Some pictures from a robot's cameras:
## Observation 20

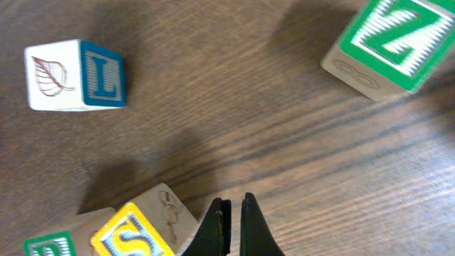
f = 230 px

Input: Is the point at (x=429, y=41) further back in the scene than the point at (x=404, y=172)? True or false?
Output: false
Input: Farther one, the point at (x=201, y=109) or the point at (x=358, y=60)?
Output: The point at (x=201, y=109) is more distant.
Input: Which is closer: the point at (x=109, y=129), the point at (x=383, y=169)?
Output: The point at (x=383, y=169) is closer.
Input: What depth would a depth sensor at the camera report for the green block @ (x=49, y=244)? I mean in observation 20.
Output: 0.109 metres or so.
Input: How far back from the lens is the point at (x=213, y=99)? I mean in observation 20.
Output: I'd estimate 0.123 metres.
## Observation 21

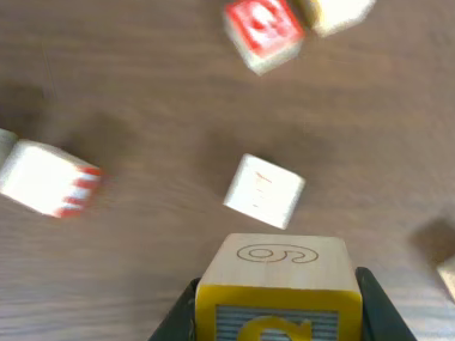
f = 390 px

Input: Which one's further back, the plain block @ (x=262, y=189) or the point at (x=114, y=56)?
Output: I think the point at (x=114, y=56).
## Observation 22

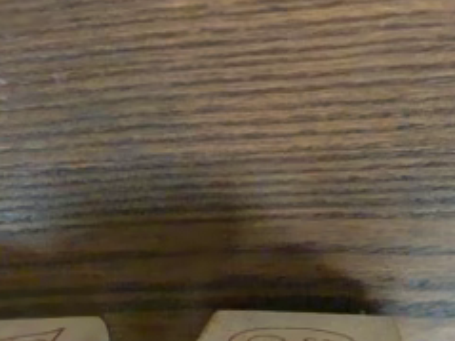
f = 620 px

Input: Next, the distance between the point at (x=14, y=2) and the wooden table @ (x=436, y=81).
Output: It comes to 0.068 metres.
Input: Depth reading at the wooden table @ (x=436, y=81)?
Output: Somewhere near 0.095 metres.
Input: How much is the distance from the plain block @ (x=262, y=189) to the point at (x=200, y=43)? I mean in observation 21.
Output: roughly 0.106 metres
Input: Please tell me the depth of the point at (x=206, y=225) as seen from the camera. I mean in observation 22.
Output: 0.103 metres from the camera.
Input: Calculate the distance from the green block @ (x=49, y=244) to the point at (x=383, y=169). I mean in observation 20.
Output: Straight line: 0.161 metres.
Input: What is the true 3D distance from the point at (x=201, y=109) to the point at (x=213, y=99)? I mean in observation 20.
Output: The distance is about 0.009 metres.
